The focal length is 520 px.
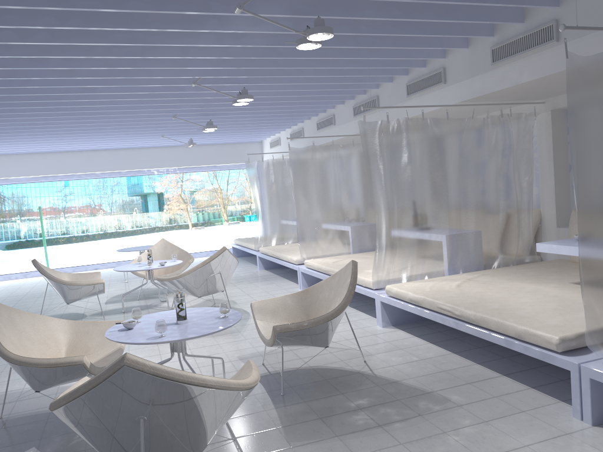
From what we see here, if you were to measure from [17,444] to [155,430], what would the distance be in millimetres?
1411

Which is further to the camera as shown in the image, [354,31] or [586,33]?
[354,31]

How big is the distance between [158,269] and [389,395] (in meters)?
5.03

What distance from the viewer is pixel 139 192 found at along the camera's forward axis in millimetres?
12607

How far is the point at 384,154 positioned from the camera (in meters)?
4.66

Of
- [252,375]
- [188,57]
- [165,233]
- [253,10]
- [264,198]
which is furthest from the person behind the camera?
[165,233]

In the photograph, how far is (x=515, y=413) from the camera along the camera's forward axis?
2809 millimetres

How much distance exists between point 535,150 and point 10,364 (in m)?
5.28

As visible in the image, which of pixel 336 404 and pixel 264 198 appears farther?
pixel 264 198

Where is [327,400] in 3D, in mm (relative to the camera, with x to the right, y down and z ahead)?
(156, 1065, 3186)

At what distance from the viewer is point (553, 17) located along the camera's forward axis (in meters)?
3.84

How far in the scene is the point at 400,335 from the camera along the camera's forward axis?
14.5 feet

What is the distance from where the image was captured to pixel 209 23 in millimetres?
3650

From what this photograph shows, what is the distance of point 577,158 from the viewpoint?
2560 millimetres

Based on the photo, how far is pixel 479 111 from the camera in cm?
580

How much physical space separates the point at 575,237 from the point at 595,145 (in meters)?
1.45

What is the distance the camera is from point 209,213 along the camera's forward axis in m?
13.2

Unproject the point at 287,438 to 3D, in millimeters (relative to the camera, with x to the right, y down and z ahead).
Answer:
(-76, 1115, 2735)

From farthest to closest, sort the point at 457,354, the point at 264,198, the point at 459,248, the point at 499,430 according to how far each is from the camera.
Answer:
the point at 264,198, the point at 459,248, the point at 457,354, the point at 499,430

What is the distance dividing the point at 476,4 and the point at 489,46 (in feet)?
3.38

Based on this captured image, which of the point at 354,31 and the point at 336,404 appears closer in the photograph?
the point at 336,404

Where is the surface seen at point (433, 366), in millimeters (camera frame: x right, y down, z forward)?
(914, 975, 3609)

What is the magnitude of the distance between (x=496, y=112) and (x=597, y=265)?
365 cm
